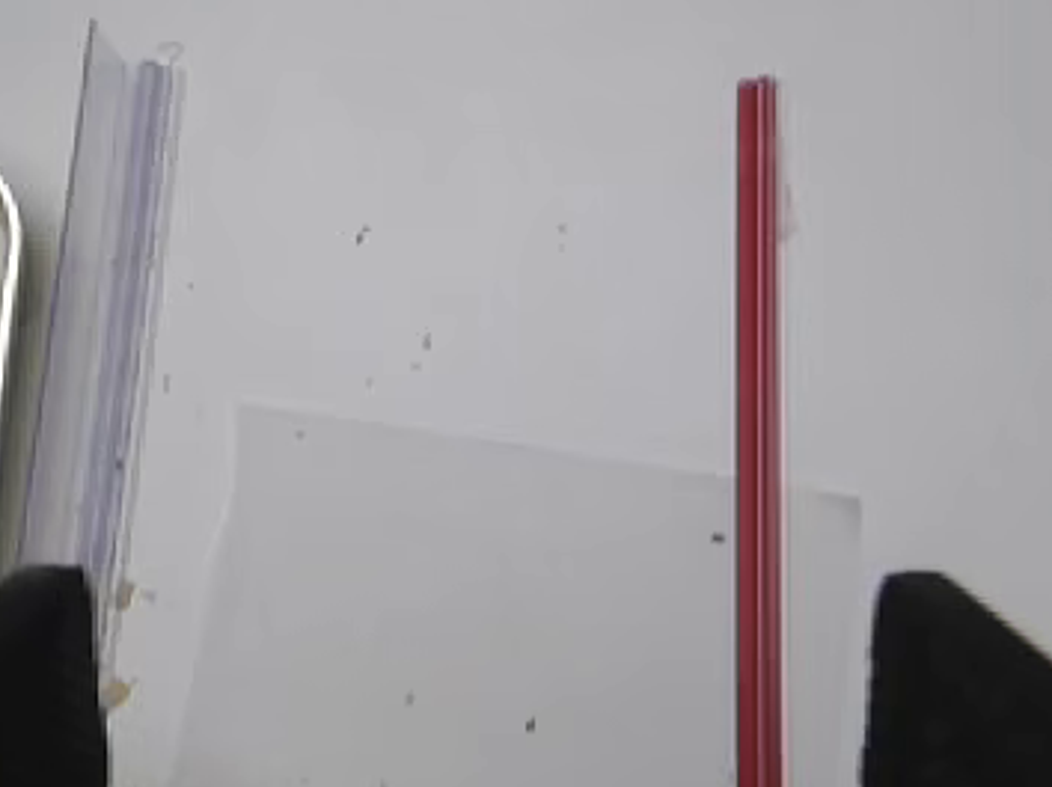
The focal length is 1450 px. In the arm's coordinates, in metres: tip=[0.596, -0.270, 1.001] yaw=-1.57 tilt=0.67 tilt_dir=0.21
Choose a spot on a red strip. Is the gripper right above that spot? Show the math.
Red strip: pixel (759, 176)
Spot straight below the gripper: (640, 691)
Offset right in the picture ≈ 0.034 m
Offset up in the picture ≈ 0.128 m
Picture right, in the arm's axes = (cos(yaw), sin(yaw)) = (cos(-1.57), sin(-1.57)) = (0.001, -1.000)
Picture up, in the arm's axes = (-sin(yaw), cos(yaw)) = (1.000, 0.001)
Move = offset right × picture right + offset up × picture up = 0.034 × (0.001, -1.000) + 0.128 × (1.000, 0.001) = (0.128, -0.034) m
Goal = tip + move = (0.596, -0.270) + (0.128, -0.034) = (0.724, -0.304) m
Length of the move = √(0.128² + (-0.034)²) = 0.132 m
Lined up (within 0.02 m)? 0.132 ≥ 0.02, so no
